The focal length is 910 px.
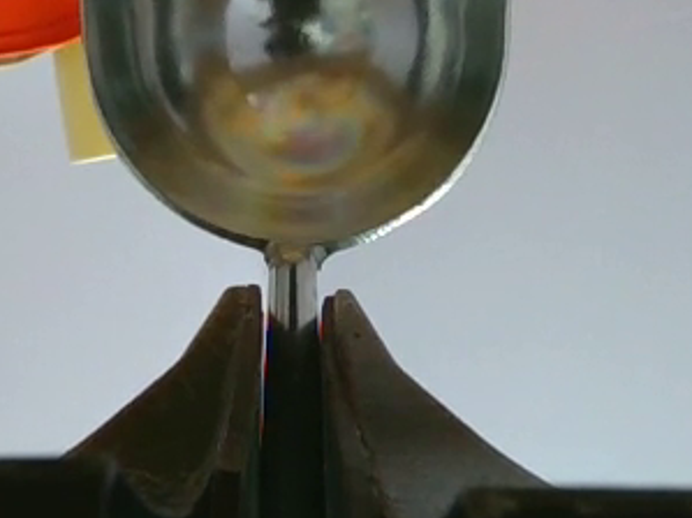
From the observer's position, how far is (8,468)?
0.113ft

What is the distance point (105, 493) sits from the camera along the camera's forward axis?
36 millimetres

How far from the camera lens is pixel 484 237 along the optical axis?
65.6 cm

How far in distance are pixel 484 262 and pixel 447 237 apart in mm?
35

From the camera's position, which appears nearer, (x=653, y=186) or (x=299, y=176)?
(x=299, y=176)

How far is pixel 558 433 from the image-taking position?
65.5 centimetres

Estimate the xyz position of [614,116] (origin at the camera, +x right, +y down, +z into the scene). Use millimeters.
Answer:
(165, -88, 563)

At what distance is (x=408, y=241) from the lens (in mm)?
706

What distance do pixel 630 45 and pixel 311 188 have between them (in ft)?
1.542

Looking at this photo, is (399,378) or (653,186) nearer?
(399,378)

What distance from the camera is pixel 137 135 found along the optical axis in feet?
0.395

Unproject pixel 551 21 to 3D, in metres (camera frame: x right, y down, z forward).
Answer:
(0.131, -0.151, 0.573)

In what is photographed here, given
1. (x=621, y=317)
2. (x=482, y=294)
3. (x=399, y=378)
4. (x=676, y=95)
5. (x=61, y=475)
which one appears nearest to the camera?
(x=61, y=475)

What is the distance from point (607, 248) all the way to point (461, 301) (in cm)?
13.0

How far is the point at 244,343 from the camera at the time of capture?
106mm

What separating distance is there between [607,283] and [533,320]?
0.218ft

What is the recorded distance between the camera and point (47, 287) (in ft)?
2.250

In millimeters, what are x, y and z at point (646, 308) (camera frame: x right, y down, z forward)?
(187, 30, 583)

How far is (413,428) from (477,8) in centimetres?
6.3

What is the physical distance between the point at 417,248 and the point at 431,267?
1.8cm

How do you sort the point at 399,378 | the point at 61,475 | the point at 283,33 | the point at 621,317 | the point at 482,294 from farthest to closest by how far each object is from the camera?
the point at 482,294 → the point at 621,317 → the point at 283,33 → the point at 399,378 → the point at 61,475

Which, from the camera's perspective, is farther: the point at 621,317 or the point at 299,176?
the point at 621,317

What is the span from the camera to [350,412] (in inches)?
3.44
